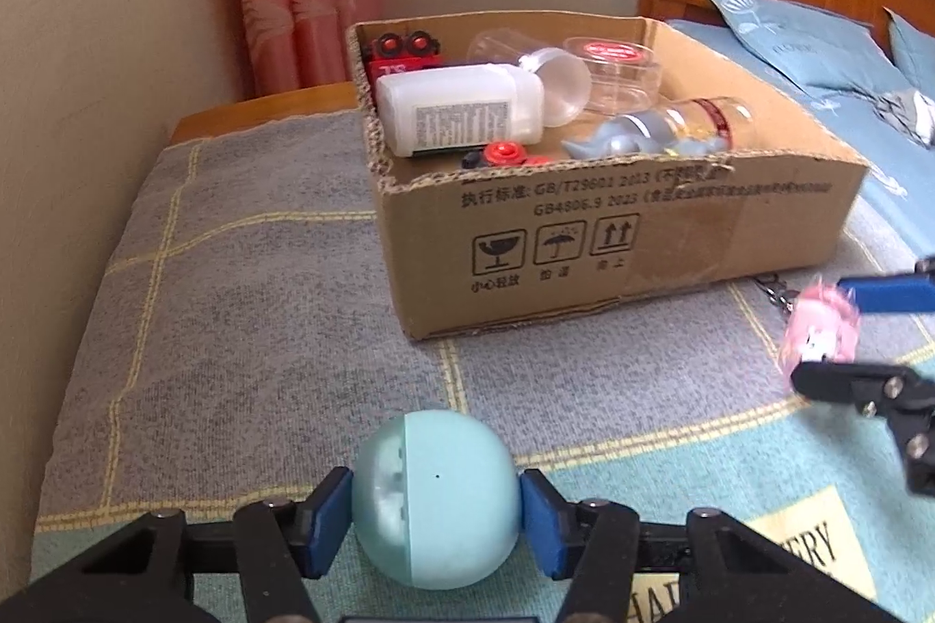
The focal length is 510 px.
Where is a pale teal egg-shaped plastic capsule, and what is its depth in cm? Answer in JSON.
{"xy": [438, 501], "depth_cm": 13.2}
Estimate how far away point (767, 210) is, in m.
0.192
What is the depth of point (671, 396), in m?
0.195
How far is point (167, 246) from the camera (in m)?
0.260
